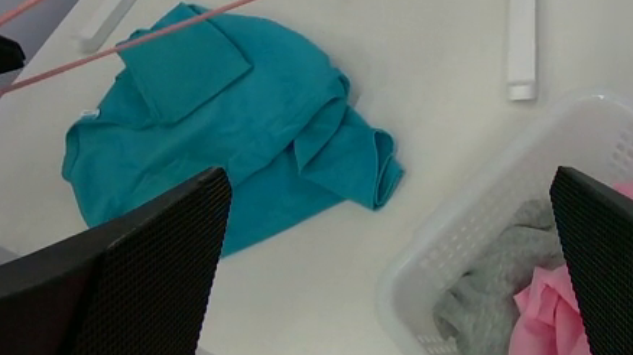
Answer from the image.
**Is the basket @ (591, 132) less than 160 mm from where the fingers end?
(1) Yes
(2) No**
2

